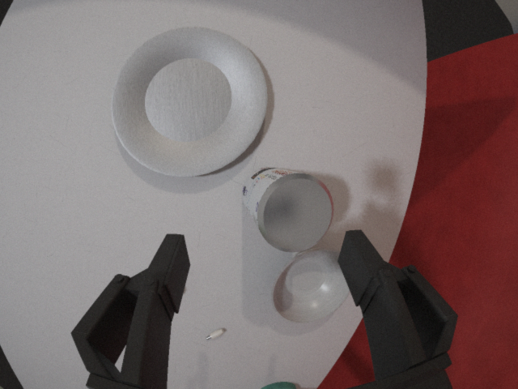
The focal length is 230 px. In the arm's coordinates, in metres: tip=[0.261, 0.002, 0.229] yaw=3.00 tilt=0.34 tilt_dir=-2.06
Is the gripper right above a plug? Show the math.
Plug: pixel (215, 334)
Where the gripper would land: (238, 197)
Offset right in the image ≈ -0.043 m
Offset up in the image ≈ -0.214 m
Image right, in the arm's axes = (cos(yaw), sin(yaw)) = (cos(3.00), sin(3.00)) = (-0.990, 0.141)
Image up, in the arm's axes = (-sin(yaw), cos(yaw)) = (-0.141, -0.990)
Move = offset right · image right + offset up · image up = -0.043 · (-0.990, 0.141) + (-0.214) · (-0.141, -0.990) = (0.073, 0.206) m
Goal = tip + move = (0.261, 0.002) + (0.073, 0.206) = (0.334, 0.208) m
Length of the move = √(0.073² + 0.206²) = 0.219 m
Lined up (within 0.02 m)? 0.219 ≥ 0.02, so no
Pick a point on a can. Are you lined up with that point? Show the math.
Can: pixel (288, 207)
Where the gripper would land: (238, 197)
Offset right in the image ≈ 0.029 m
Offset up in the image ≈ 0.012 m (measured parallel to the ground, though from here the point appears below the landing spot)
Image right, in the arm's axes = (cos(yaw), sin(yaw)) = (cos(3.00), sin(3.00)) = (-0.990, 0.141)
Image up, in the arm's axes = (-sin(yaw), cos(yaw)) = (-0.141, -0.990)
Move = offset right · image right + offset up · image up = 0.029 · (-0.990, 0.141) + 0.012 · (-0.141, -0.990) = (-0.030, -0.008) m
Goal = tip + move = (0.261, 0.002) + (-0.030, -0.008) = (0.231, -0.006) m
Length of the move = √((-0.030)² + (-0.008)²) = 0.031 m
Lined up (within 0.02 m)? 0.031 ≥ 0.02, so no
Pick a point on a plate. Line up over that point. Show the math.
Plate: pixel (188, 101)
Where the gripper would land: (238, 197)
Offset right in the image ≈ -0.059 m
Offset up in the image ≈ 0.123 m
Image right, in the arm's axes = (cos(yaw), sin(yaw)) = (cos(3.00), sin(3.00)) = (-0.990, 0.141)
Image up, in the arm's axes = (-sin(yaw), cos(yaw)) = (-0.141, -0.990)
Move = offset right · image right + offset up · image up = -0.059 · (-0.990, 0.141) + 0.123 · (-0.141, -0.990) = (0.041, -0.130) m
Goal = tip + move = (0.261, 0.002) + (0.041, -0.130) = (0.302, -0.128) m
Length of the move = √(0.041² + (-0.130)²) = 0.136 m
Lined up already (within 0.02 m)? 0.136 ≥ 0.02, so no
